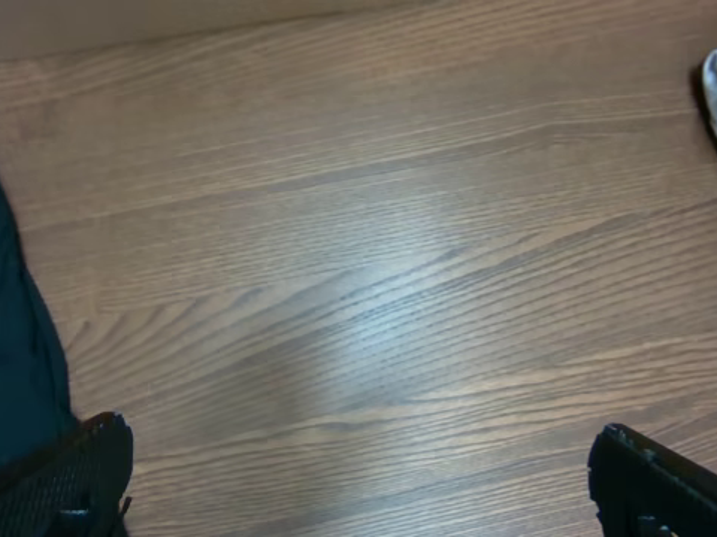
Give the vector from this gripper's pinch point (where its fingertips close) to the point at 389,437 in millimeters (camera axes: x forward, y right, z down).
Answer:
(314, 26, 109)

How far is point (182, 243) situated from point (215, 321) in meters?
0.075

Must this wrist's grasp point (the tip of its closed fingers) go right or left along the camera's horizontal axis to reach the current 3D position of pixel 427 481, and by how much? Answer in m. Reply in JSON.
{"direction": "right", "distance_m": 0.058}

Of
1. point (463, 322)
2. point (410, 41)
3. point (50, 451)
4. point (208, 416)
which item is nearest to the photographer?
point (50, 451)

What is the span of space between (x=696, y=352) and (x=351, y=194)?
1.142ft

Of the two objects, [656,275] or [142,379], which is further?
[656,275]

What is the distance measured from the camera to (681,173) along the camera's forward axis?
469 millimetres

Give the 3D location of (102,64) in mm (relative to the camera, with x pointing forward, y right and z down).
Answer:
(456, -241, -192)

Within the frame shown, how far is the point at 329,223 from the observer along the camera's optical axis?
440 mm

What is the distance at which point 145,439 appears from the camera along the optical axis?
39.8 centimetres

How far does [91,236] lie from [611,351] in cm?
47.4

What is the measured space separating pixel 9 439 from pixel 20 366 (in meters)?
0.056

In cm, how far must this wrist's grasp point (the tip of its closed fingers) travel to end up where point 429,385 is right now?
33.6

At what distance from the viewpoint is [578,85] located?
48.0 centimetres

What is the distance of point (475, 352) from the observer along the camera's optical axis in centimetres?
42.6

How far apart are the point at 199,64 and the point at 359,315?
282 millimetres

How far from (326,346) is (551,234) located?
232mm

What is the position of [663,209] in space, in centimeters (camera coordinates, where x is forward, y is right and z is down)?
(46.1, 29.4, -5.7)

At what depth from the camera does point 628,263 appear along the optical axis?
44.9cm

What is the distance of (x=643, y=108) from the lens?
479mm

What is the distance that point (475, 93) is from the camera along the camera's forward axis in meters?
0.472

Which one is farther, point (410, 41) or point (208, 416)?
point (410, 41)

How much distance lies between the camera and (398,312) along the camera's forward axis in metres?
0.429

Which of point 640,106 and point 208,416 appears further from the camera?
point 640,106

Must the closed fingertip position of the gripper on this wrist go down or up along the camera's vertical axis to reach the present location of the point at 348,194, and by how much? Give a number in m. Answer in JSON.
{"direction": "up", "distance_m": 0.102}

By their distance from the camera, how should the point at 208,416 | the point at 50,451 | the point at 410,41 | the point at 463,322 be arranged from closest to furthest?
the point at 50,451, the point at 208,416, the point at 463,322, the point at 410,41

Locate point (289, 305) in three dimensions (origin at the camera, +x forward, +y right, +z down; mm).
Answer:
(425, -60, 32)
